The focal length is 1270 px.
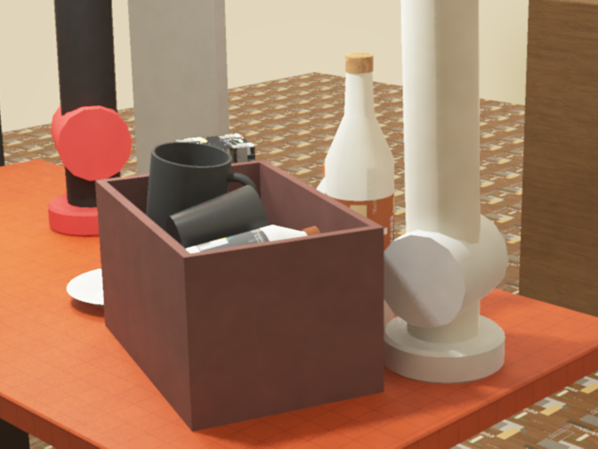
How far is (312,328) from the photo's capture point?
1201mm

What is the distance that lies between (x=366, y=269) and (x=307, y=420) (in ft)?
0.500

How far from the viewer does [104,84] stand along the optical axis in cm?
174.0

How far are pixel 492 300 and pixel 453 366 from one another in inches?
9.95

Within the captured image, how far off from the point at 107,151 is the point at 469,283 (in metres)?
0.685

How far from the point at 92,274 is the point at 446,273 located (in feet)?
1.686

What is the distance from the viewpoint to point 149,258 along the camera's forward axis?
123.3 cm

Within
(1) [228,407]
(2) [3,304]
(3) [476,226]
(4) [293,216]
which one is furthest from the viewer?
(2) [3,304]

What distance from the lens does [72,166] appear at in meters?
1.737

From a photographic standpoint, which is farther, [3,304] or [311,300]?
[3,304]

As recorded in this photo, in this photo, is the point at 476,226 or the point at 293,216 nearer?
the point at 476,226

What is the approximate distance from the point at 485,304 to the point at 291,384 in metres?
0.360

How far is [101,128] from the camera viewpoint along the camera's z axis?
1.734 m

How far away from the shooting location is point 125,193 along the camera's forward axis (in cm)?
140.0

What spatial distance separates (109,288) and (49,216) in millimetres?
434

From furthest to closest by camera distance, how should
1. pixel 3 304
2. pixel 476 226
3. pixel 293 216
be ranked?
pixel 3 304
pixel 293 216
pixel 476 226

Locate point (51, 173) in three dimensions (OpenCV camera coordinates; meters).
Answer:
(-0.411, -0.085, 2.110)

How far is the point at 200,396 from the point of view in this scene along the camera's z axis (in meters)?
1.171

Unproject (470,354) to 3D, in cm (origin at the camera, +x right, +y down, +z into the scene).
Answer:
(17.0, 12.9, 125.9)

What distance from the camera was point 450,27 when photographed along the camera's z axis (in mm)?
1191

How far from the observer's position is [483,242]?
1276mm

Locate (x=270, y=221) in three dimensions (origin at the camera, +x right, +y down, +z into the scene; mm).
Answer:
(-32, -4, 1448)
